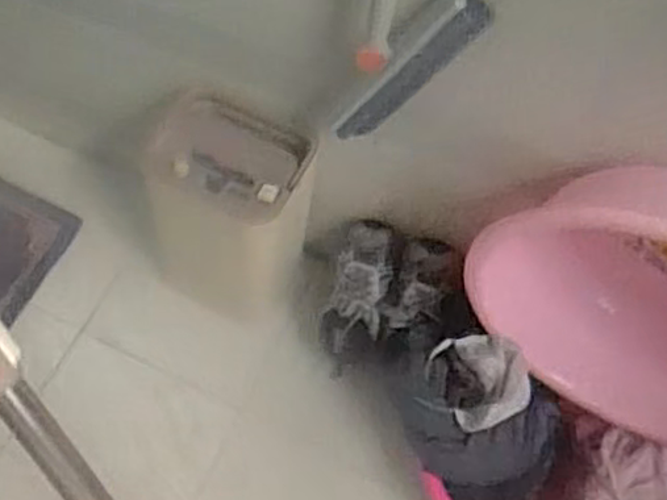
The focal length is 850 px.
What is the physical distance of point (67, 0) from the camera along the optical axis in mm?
1179

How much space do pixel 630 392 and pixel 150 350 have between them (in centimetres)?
72.9

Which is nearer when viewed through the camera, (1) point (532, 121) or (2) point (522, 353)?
(1) point (532, 121)

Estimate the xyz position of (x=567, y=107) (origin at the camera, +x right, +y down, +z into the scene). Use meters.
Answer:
(0.256, -0.159, 0.975)

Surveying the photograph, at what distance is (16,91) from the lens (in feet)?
4.778

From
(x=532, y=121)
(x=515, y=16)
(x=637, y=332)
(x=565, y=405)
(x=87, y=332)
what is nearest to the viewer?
(x=515, y=16)

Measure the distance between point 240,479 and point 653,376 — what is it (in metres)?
0.627

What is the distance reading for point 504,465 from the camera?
3.829 ft

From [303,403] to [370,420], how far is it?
0.356 ft

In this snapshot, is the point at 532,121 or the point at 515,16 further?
the point at 532,121

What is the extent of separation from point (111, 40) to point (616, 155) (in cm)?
71.2

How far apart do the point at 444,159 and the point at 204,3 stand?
1.216 feet

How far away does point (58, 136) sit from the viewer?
4.984 feet

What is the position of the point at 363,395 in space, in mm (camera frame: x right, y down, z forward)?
(44, 225, 1357)

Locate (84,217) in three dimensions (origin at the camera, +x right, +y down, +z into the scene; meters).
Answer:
(-0.449, -0.058, 1.502)

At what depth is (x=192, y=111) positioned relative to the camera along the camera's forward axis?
127.4 centimetres

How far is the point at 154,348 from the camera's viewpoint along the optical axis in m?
1.413

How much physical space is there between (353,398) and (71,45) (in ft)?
2.312

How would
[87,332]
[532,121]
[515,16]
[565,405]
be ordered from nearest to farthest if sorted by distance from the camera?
[515,16], [532,121], [565,405], [87,332]

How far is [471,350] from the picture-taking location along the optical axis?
3.774ft

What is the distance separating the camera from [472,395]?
1.124m

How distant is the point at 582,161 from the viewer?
102.4 cm
